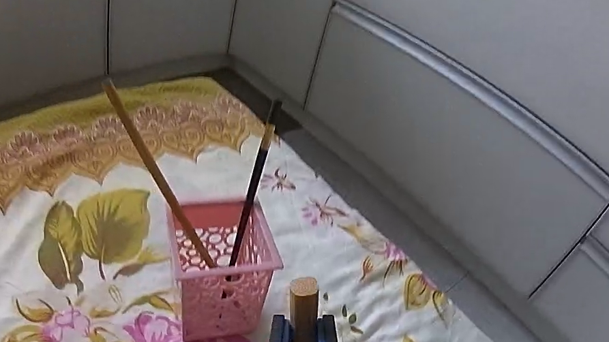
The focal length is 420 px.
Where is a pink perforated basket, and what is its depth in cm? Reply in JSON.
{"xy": [221, 304], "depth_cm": 31.4}
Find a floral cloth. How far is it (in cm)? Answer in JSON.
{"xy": [1, 329], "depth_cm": 29.2}
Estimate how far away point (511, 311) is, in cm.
86.0
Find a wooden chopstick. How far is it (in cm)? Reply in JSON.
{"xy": [187, 227], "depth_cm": 31.8}
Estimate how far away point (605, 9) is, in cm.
47.1
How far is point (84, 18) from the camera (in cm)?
85.7
